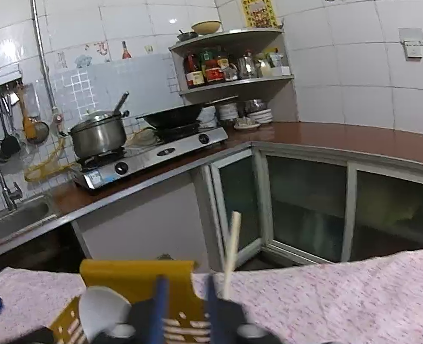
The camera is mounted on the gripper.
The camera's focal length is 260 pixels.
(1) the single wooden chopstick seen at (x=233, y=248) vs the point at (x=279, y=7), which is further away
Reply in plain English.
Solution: The point at (x=279, y=7) is farther.
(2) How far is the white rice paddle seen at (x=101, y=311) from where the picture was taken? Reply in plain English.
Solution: Looks like 0.19 m.
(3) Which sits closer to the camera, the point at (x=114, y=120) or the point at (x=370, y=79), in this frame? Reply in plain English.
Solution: The point at (x=114, y=120), by the look of it.
